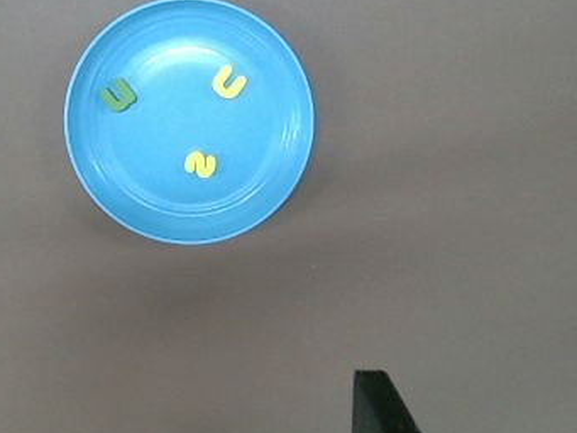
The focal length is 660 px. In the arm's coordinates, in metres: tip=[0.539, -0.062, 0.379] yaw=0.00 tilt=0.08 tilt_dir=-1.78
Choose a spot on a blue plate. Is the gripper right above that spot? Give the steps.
Blue plate: pixel (185, 147)
Going straight down, the gripper lands at: (198, 136)
Offset right in the picture ≈ -0.011 m
Offset up in the picture ≈ -0.009 m
Picture right, in the arm's axes = (cos(yaw), sin(yaw)) = (cos(0.00), sin(0.00)) = (1.000, 0.000)
Picture up, in the arm's axes = (-sin(yaw), cos(yaw)) = (0.000, 1.000)
Move = offset right · picture right + offset up · picture up = -0.011 · (1.000, 0.000) + (-0.009) · (0.000, 1.000) = (-0.011, -0.009) m
Target = tip + move = (0.539, -0.062) + (-0.011, -0.009) = (0.528, -0.071) m
Length of the move = √((-0.011)² + (-0.009)²) = 0.014 m
Lined up (within 0.02 m)? 0.014 < 0.02, so yes
